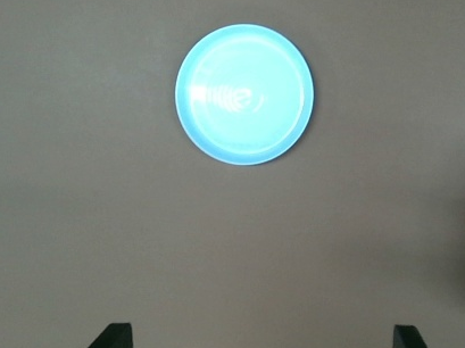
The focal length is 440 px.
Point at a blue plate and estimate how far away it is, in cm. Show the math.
Location: (245, 88)
Edges: (244, 25), (244, 164)
Apparent size = 164 - 25 = 139 px
Actual size ≈ 18.4 cm
Depth = focal length × actual size / apparent size = 440 × 18.4 / 139 = 58.2 cm
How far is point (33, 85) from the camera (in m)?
0.617
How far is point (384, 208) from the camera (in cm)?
61.4
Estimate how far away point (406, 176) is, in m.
0.608
